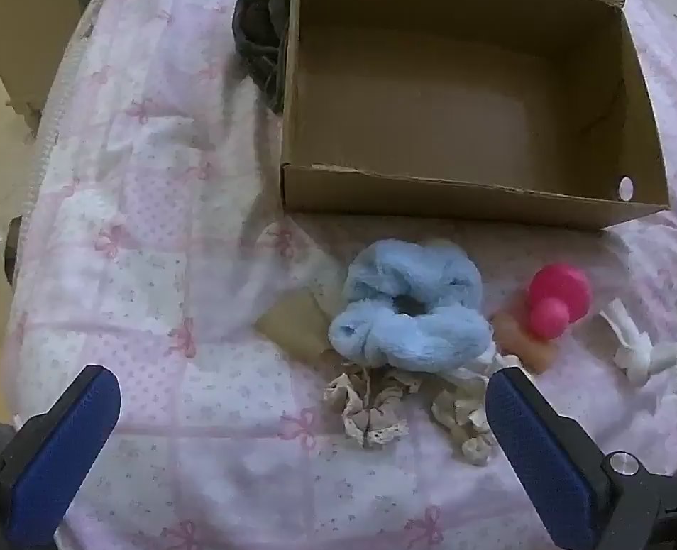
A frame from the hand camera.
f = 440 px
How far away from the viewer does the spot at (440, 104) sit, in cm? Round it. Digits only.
35
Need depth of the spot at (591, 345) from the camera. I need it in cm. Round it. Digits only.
28
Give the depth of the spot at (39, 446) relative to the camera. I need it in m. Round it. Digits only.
0.07
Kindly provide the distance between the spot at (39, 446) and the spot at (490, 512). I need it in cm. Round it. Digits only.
23
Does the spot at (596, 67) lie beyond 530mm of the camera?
Nope.
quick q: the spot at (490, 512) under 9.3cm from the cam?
Nope.
